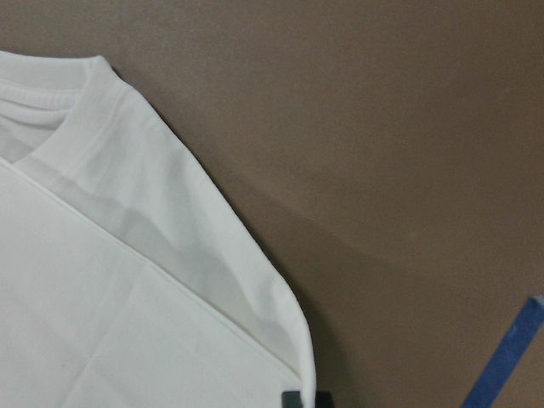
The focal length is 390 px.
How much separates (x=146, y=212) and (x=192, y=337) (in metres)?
0.065

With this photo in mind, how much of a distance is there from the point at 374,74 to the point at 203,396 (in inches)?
6.73

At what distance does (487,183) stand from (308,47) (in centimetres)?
10.3

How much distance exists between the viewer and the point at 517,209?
0.554 ft

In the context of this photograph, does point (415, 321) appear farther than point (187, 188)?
No

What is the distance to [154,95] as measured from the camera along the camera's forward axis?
0.202 metres

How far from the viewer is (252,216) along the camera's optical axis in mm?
189

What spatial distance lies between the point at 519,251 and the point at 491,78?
0.250ft

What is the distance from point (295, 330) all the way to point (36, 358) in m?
0.142

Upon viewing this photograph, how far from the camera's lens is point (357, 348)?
0.583ft

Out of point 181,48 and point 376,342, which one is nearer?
point 376,342

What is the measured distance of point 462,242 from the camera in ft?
0.565

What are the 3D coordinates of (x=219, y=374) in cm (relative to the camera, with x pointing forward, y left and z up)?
(18.3, 2.5, -8.0)

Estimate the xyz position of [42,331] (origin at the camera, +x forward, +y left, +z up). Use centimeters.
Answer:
(20.4, 12.1, -6.7)

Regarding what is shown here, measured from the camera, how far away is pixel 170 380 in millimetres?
190

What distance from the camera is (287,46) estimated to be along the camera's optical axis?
19.0cm

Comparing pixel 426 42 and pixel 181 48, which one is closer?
pixel 426 42

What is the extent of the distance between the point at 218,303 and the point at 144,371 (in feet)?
0.167

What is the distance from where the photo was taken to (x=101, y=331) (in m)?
0.198

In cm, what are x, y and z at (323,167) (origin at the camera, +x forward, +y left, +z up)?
(18.5, -2.4, 1.6)

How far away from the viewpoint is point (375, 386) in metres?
0.176
